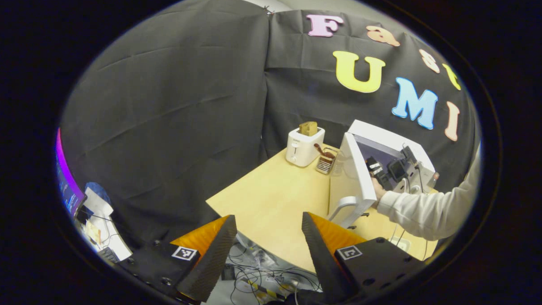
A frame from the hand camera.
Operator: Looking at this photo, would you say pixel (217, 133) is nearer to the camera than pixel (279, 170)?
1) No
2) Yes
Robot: 1
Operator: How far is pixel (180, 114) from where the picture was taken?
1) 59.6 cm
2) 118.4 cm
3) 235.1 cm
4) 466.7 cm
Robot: 1
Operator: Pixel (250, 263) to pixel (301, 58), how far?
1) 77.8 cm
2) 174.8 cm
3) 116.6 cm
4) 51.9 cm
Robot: 2
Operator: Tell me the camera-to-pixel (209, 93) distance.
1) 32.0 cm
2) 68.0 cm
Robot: 2
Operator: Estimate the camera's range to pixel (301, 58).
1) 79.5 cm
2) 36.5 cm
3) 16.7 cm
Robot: 1
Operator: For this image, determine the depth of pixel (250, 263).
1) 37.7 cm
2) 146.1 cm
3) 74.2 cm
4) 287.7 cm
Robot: 3
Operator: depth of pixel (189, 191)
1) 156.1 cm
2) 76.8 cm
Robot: 2
